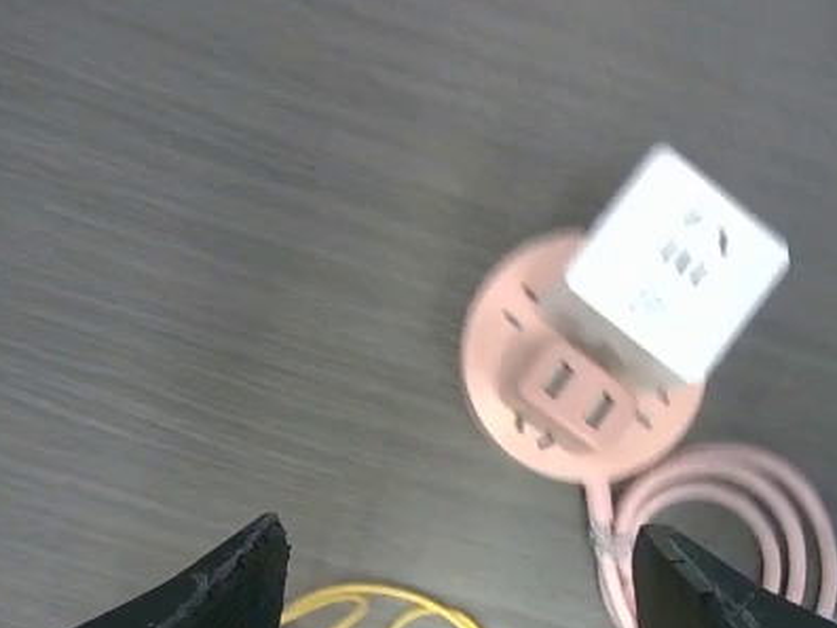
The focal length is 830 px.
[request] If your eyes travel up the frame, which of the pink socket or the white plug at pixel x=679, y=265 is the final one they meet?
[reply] The white plug.
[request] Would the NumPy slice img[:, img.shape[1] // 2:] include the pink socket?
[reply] Yes.
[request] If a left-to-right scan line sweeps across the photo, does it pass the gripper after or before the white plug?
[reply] Before.
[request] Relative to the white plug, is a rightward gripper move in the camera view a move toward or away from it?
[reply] Toward.
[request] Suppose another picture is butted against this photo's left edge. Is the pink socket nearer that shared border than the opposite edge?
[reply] No.
